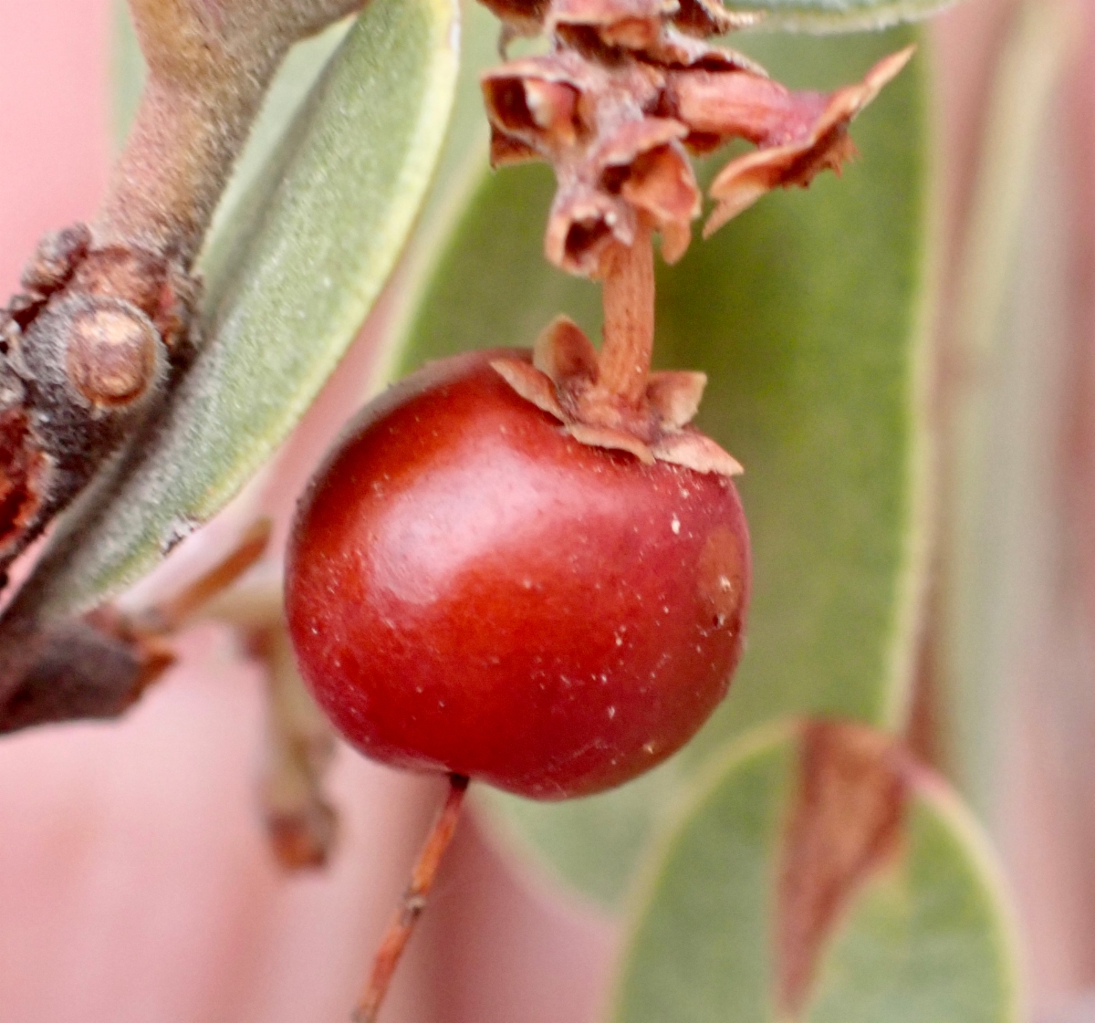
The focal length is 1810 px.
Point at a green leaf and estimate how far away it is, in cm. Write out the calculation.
Location: (770, 404)
Opposite edges: (612, 897), (783, 36)
Span in the image = √((783 - 612)² + (897 - 36)²) = 878 px
True span ≈ 2.2 cm
Distance from the camera = focal length · true span / span in the image = 1810 · 2.2 / 878 = 4.5 cm
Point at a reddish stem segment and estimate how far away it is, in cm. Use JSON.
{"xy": [629, 318], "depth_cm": 3.0}
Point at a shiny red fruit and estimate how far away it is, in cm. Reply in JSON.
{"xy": [513, 591], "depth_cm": 2.9}
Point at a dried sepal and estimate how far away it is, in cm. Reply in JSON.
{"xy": [607, 411], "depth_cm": 3.1}
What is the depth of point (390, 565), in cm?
3.0
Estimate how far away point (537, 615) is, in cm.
2.9
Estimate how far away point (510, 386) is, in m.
0.031
